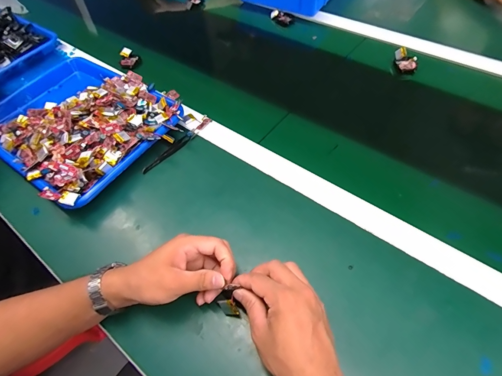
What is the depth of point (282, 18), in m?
0.73
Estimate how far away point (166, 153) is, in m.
0.50
